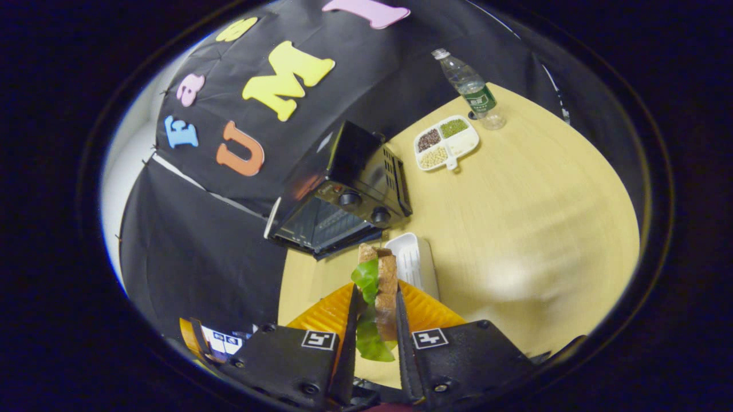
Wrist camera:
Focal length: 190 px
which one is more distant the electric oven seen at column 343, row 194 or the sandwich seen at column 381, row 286 the electric oven
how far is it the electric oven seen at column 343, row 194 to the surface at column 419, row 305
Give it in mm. 215 millimetres
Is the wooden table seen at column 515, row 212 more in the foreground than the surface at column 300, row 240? yes
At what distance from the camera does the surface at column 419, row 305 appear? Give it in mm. 98 millimetres
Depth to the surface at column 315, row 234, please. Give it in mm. 540 millimetres
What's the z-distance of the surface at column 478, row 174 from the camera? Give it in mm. 273 millimetres
